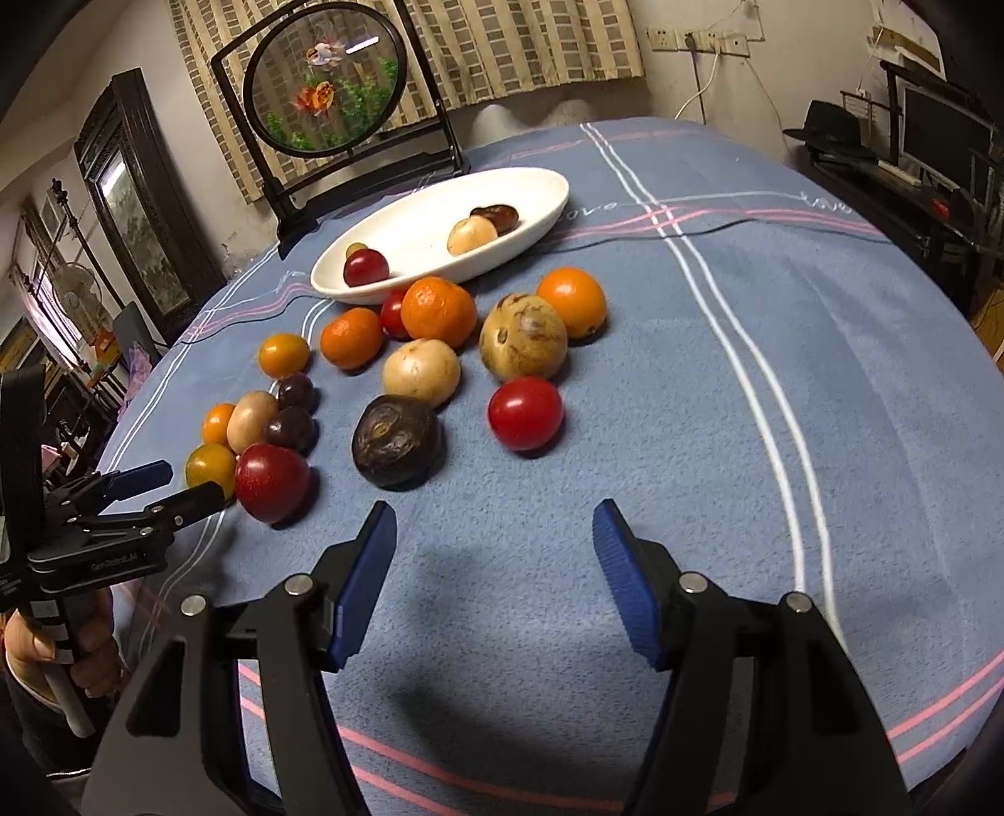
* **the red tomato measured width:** 3 centimetres.
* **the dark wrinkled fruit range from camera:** 16 centimetres.
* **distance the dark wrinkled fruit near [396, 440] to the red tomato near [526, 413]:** 6 centimetres.
